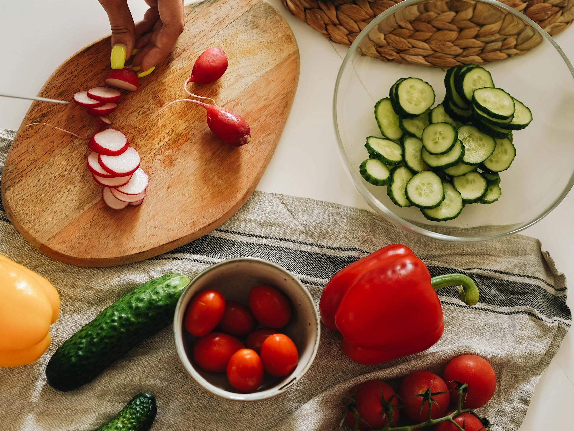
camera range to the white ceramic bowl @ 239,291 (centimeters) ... 56.5
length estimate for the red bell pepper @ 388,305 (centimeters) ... 11.1
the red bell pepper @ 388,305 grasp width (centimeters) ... 7.8
